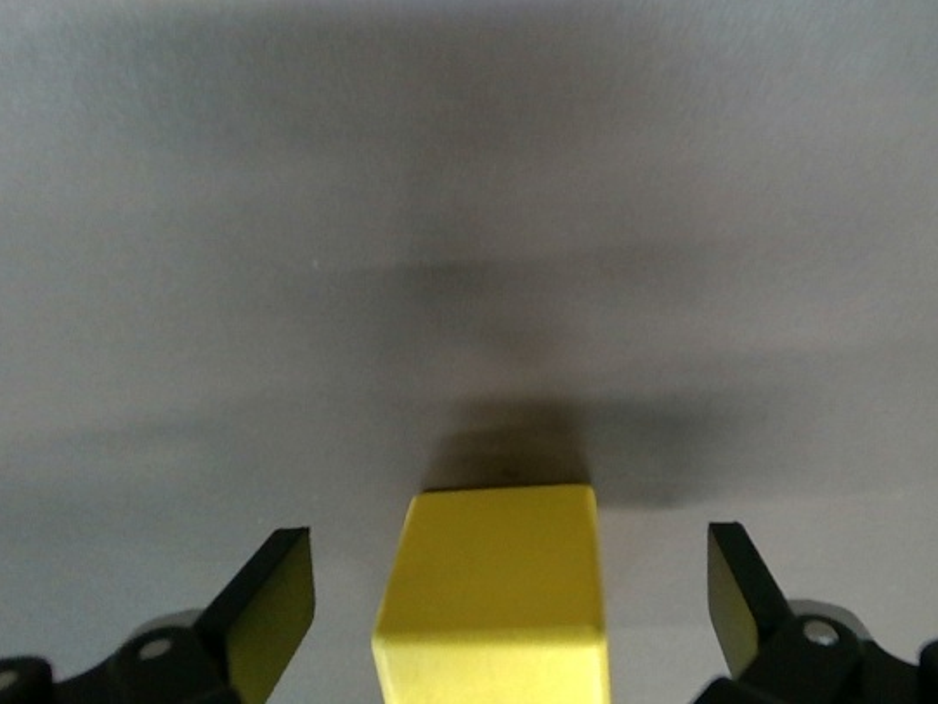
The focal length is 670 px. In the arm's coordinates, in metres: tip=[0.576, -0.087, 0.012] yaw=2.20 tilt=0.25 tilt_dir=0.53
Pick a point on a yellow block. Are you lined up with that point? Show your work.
Yellow block: at (491, 618)
Spot straight below the gripper: (511, 534)
Gap right in the picture ~ -0.002 m
Gap up in the picture ~ -0.001 m
Picture right, in the arm's axes = (cos(yaw), sin(yaw)) = (cos(2.20), sin(2.20)) = (-0.589, 0.808)
Picture up, in the arm's axes = (-sin(yaw), cos(yaw)) = (-0.808, -0.589)
Move = gap right * picture right + gap up * picture up = -0.002 * (-0.589, 0.808) + (-0.001) * (-0.808, -0.589) = (0.002, -0.001) m
Goal = tip + move = (0.576, -0.087) + (0.002, -0.001) = (0.578, -0.088) m
Length of the move = sqrt(0.002**2 + (-0.001)**2) = 0.002 m
Lined up (within 0.02 m)? 0.002 < 0.02, so yes
